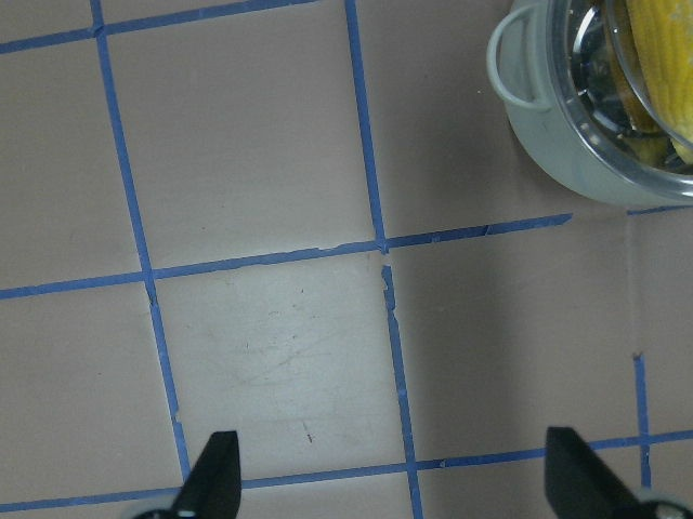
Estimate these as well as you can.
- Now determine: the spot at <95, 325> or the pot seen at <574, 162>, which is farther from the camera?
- It's the spot at <95, 325>.
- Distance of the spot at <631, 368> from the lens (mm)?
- Maybe 500 millimeters.
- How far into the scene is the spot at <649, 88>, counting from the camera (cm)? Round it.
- Somewhere near 38 centimeters.
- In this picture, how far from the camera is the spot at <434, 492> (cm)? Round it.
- That's 53 centimeters.
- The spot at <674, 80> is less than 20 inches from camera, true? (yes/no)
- Yes
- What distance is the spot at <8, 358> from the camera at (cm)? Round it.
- Somewhere near 52 centimeters.
